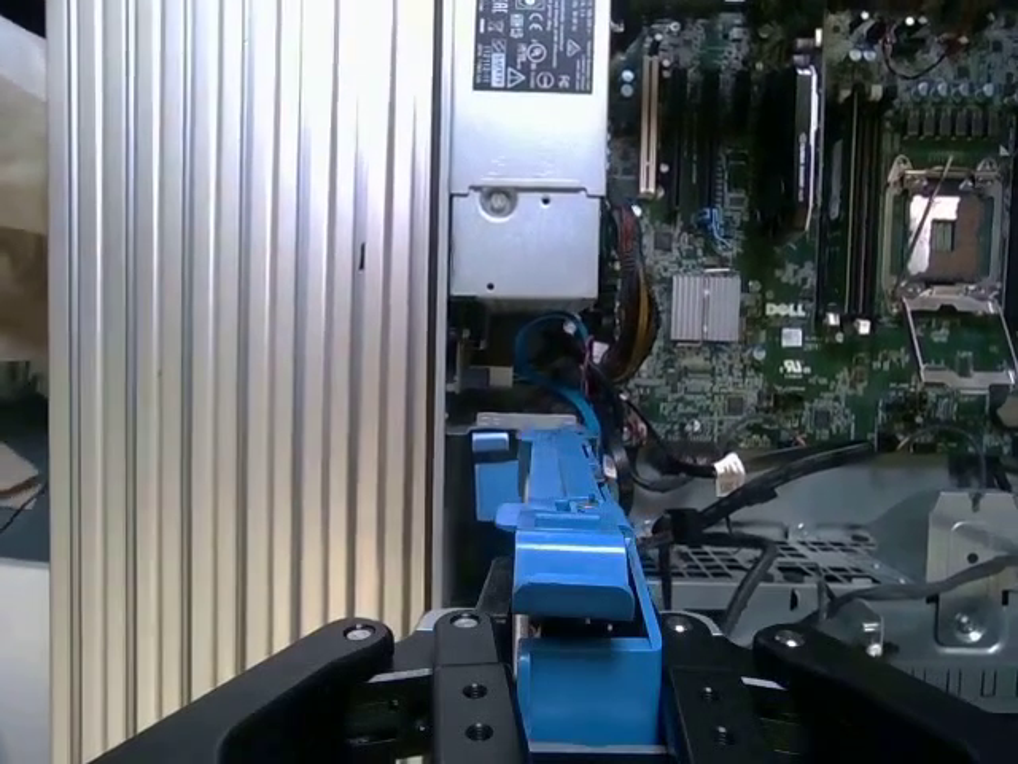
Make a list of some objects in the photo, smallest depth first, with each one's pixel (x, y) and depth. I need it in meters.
- black cable: [759, 570], 0.234 m
- silver power supply: [532, 77], 0.259 m
- black cable: [761, 489], 0.262 m
- black cable: [882, 592], 0.301 m
- black cable: [824, 594], 0.326 m
- blue cable: [525, 371], 0.340 m
- black cable: [664, 553], 0.344 m
- black cable: [617, 406], 0.346 m
- blue cable: [710, 220], 0.395 m
- ribbed aluminum panel: [707, 307], 0.399 m
- green computer motherboard: [883, 314], 0.406 m
- black cable: [672, 483], 0.409 m
- black cable: [727, 440], 0.411 m
- ribbed aluminum panel: [242, 387], 0.436 m

